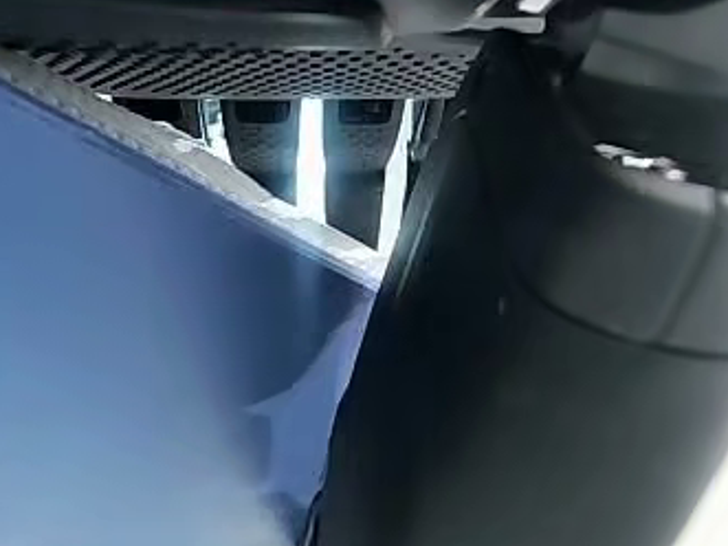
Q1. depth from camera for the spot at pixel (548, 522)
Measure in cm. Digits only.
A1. 7.5

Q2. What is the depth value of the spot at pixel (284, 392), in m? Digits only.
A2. 0.111

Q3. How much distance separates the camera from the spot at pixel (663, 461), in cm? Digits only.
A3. 6.7

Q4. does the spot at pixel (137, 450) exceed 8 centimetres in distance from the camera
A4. Yes.

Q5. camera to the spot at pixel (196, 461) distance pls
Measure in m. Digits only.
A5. 0.117

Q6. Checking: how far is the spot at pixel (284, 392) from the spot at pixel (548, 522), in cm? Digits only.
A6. 4.9

